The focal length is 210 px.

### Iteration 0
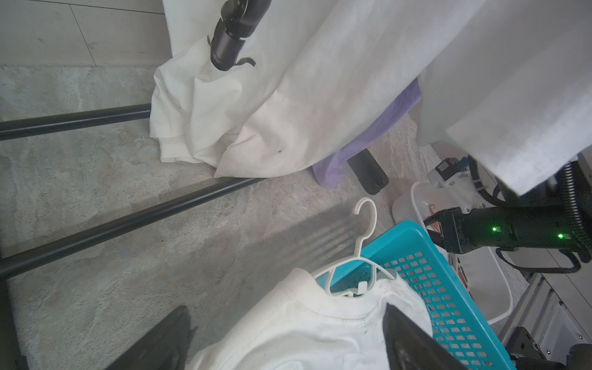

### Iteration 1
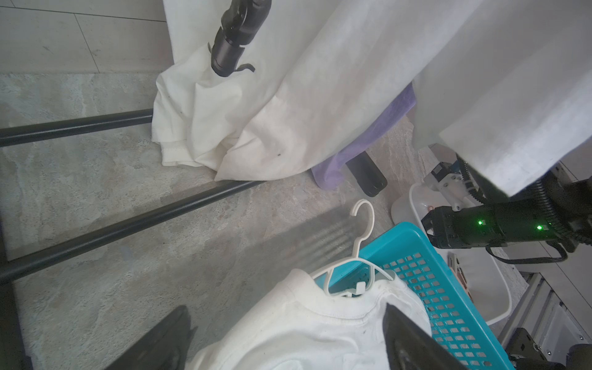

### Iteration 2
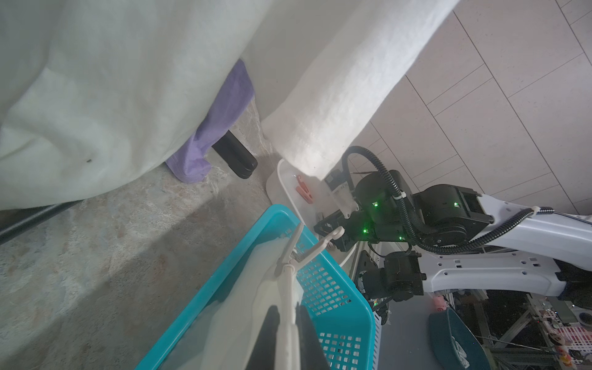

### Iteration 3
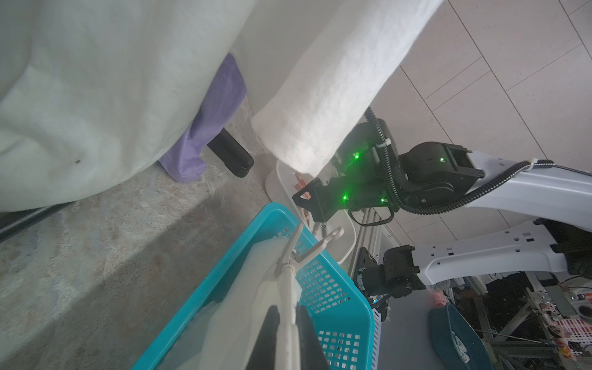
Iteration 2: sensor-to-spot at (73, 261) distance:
0.224 m.
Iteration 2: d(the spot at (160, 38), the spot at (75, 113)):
0.106 m.
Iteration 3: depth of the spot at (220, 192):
0.379 m.
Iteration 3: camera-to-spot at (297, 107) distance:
0.111 m.
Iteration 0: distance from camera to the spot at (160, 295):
0.247 m.
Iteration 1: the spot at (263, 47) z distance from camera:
0.248 m.
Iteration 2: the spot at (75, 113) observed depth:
0.172 m.
